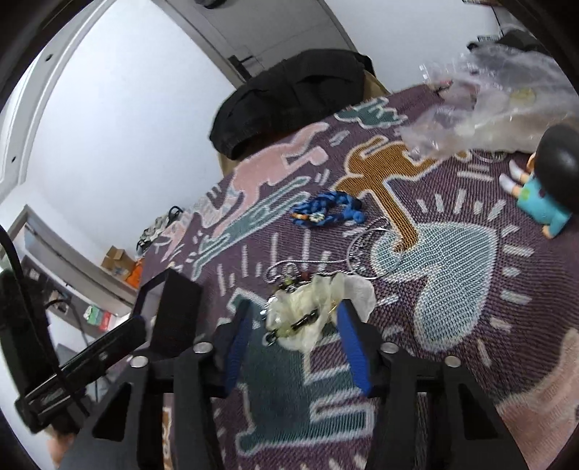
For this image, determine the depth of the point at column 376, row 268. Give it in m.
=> 0.176
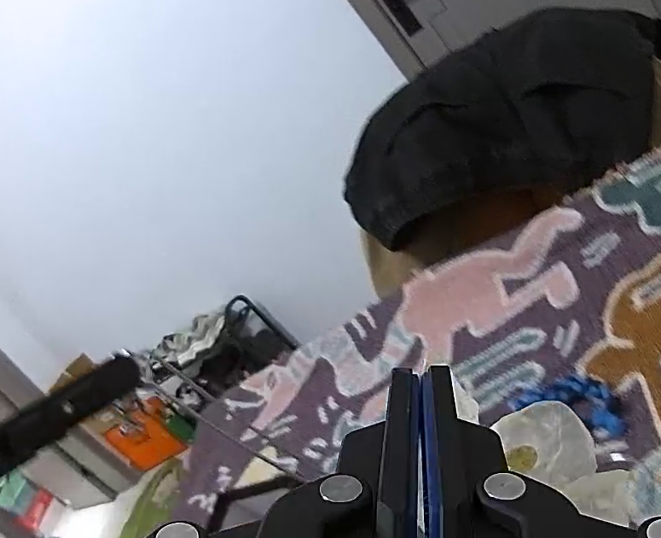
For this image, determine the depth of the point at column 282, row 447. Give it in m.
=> 0.548
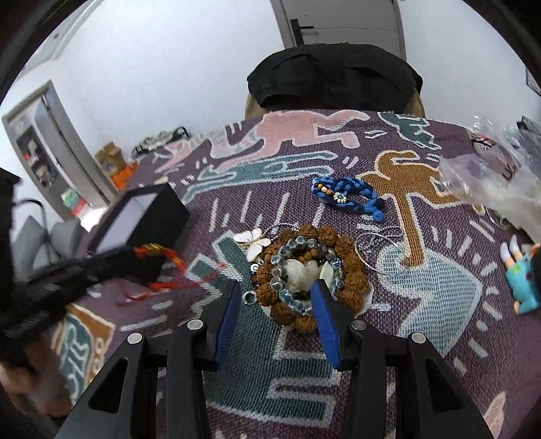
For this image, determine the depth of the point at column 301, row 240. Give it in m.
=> 0.162
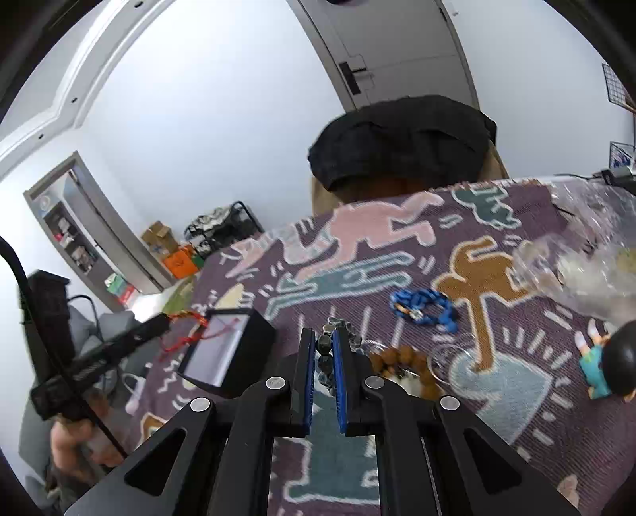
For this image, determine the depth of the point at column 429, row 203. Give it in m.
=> 0.380
